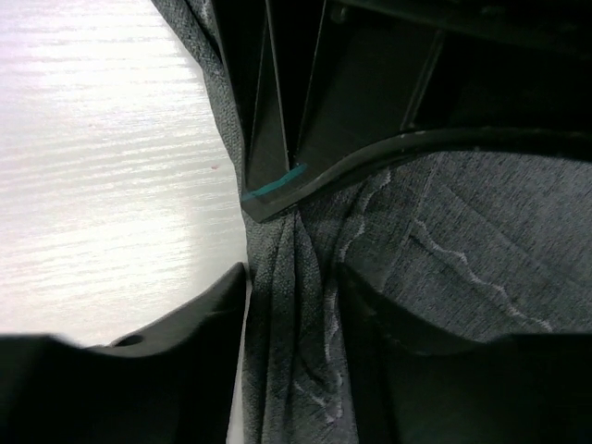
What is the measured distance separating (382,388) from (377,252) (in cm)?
8.4

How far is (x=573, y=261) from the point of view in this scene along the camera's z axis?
0.171 m

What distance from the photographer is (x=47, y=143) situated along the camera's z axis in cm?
13.5

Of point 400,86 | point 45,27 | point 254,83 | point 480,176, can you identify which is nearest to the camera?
point 400,86

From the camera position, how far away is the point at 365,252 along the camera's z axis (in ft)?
0.508

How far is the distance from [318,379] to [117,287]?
0.091m

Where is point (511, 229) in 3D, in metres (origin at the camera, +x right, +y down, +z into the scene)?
(0.100, 0.003, 0.165)

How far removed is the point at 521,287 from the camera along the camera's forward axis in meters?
0.169

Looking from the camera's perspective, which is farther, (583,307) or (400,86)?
(583,307)

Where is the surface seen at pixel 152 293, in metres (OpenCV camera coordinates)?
(-0.059, 0.029, 0.149)

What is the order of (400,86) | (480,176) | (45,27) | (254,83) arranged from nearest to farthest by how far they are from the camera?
1. (400,86)
2. (254,83)
3. (45,27)
4. (480,176)

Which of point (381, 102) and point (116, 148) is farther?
point (116, 148)

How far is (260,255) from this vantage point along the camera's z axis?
140 millimetres

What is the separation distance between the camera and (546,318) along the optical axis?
174mm

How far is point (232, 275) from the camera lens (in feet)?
0.424

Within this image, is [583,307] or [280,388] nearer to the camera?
[280,388]

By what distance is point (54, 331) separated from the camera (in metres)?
0.145

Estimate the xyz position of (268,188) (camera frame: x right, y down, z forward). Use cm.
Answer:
(-0.8, -1.1, 11.8)

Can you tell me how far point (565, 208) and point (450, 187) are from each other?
6.0 centimetres

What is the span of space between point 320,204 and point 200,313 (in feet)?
0.239

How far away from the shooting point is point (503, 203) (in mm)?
163

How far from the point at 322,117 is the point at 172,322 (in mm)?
60

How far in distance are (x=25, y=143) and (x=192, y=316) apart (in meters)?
0.102
